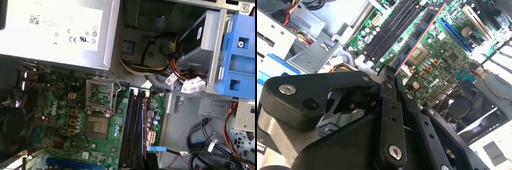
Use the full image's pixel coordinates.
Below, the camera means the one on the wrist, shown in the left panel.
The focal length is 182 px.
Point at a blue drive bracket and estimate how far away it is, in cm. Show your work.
Pixel: (244, 52)
Edge pixels: (235, 97), (251, 16)
Size in pixels = sqrt((251 - 235)^2 + (97 - 16)^2) = 83 px
Physical size ≈ 8.2 cm
Depth = focal length * physical size / size in pixels = 182 * 8.2 / 83 = 18.0 cm
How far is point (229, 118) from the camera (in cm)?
30.1
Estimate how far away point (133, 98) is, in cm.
33.2
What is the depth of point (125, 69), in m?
0.343
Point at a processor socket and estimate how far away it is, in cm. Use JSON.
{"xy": [95, 128], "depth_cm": 34.1}
